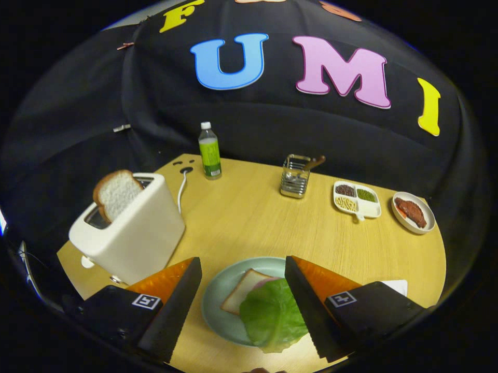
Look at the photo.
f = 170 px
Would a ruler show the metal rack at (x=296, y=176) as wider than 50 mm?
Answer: yes
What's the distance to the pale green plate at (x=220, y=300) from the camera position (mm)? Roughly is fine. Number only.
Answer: 228
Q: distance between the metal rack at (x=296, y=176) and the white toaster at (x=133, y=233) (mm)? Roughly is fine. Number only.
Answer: 416
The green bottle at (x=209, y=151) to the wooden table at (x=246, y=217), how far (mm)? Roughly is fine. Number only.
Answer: 273
